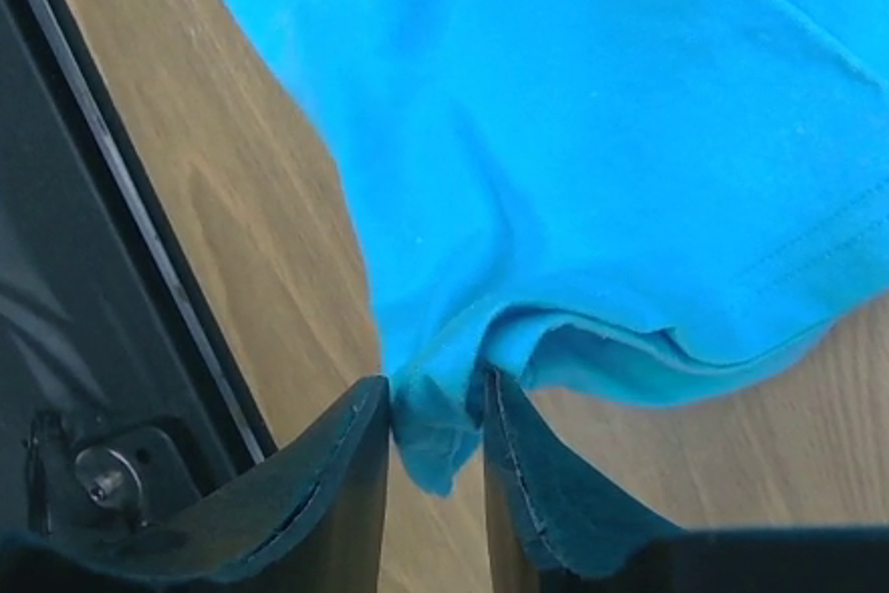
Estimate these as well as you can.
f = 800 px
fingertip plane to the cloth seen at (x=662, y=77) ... 0.079 metres
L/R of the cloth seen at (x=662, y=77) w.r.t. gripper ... right
